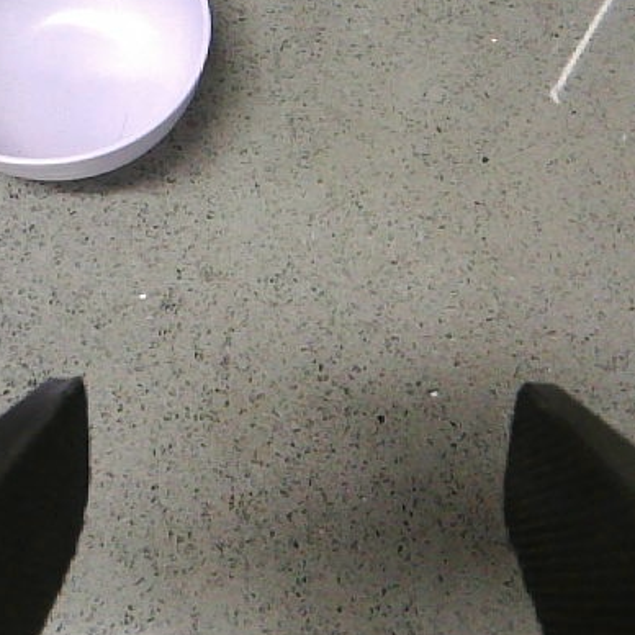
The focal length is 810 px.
Still short of the bowl after the jaws advance 20 inches straight ahead?
A: Yes B: No
Answer:
B
In end-effector terms, how much left/right and up/down until the tool tip points at the bowl?
A: left 5 inches, then up 1 inch B: right 5 inches, then down 1 inch C: left 5 inches, then down 1 inch D: right 5 inches, then up 1 inch
Answer:
A
